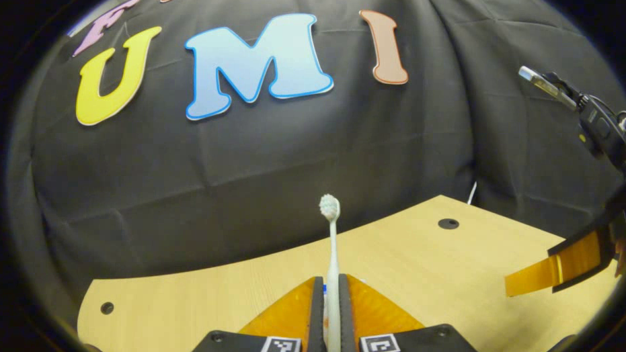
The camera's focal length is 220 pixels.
Operator: Work out how far point column 204, row 307 is from the camera's viewpoint. [cm]
Robot: It's 28.8 cm away.
Operator: What is the depth value of point column 327, row 68? [cm]
Robot: I'd say 51.9 cm.
Operator: Of the two, point column 153, row 259 and point column 263, row 301, which is closest to the camera?
Robot: That would be point column 263, row 301.
